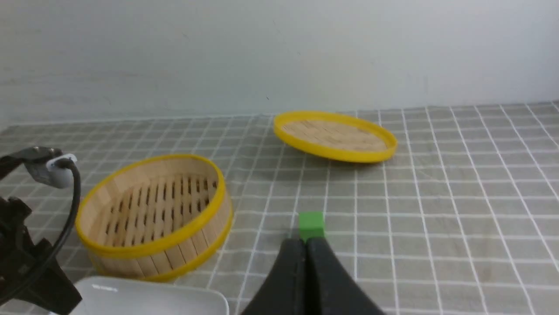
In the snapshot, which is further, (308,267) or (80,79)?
(80,79)

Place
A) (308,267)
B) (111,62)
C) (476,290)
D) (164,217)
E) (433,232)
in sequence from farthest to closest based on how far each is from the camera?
(111,62)
(164,217)
(433,232)
(476,290)
(308,267)

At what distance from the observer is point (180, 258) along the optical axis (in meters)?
0.544

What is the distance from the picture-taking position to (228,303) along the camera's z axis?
0.478 m

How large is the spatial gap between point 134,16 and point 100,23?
92 mm

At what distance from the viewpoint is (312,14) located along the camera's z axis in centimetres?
78.9

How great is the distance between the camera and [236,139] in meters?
0.862

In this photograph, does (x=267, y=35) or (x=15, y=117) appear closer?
(x=267, y=35)

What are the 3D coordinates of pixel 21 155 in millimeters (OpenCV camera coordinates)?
(-250, -9, 374)

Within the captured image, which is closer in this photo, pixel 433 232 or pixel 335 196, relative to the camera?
pixel 433 232

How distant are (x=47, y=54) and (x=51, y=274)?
80.0cm

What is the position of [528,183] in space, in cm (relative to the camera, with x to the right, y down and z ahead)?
(37.4, 2.9, 61.9)

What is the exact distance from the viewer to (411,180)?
66.7cm

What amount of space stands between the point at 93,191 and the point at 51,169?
11.03 inches

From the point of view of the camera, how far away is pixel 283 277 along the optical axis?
91 millimetres

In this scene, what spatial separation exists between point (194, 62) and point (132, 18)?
160mm

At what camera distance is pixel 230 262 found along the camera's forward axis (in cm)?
56.6

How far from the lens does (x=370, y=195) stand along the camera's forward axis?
648mm

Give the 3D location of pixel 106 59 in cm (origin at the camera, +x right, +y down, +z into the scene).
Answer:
(-43.2, -25.0, 94.8)

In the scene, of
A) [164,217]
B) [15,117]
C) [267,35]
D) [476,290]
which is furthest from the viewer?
[15,117]

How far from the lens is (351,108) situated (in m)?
0.895

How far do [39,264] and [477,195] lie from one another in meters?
0.576

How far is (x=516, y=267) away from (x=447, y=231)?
9.5 cm
